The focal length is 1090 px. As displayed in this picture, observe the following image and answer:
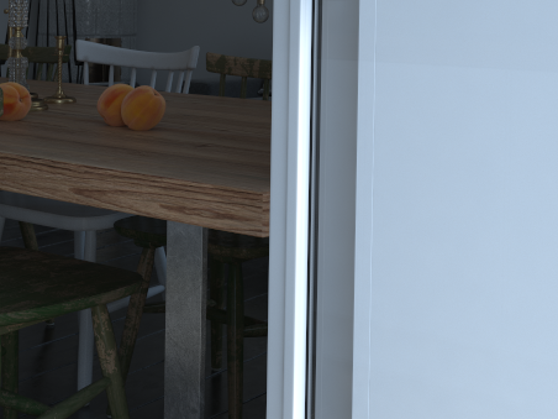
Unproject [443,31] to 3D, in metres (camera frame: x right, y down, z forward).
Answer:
(2.53, -2.70, 16.53)

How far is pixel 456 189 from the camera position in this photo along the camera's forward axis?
16.6 meters

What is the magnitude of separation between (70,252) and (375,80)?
12.6 m

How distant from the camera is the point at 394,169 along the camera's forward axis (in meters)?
16.5

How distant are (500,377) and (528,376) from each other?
1.36 feet

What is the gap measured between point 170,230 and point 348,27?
579 inches

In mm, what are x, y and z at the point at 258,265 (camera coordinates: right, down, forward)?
(-75, 195, 4065)

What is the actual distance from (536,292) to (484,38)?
12.5 feet

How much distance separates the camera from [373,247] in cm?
1637

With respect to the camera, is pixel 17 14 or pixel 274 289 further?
pixel 17 14

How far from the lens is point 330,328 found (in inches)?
634

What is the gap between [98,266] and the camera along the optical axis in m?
2.18

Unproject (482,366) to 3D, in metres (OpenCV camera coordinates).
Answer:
(2.91, 2.20, 16.41)

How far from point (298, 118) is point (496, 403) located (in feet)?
51.3

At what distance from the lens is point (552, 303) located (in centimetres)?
1660

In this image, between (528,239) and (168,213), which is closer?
(168,213)

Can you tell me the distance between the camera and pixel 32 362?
2.98 meters

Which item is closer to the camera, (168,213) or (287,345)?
(287,345)

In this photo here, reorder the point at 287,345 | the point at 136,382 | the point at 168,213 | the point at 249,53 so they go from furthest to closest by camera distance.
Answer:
1. the point at 249,53
2. the point at 136,382
3. the point at 168,213
4. the point at 287,345

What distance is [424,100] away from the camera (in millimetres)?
16555

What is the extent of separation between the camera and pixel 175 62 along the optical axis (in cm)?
298

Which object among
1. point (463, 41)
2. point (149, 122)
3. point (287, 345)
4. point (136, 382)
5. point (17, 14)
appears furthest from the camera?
point (463, 41)

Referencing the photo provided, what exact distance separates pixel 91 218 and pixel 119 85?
565mm
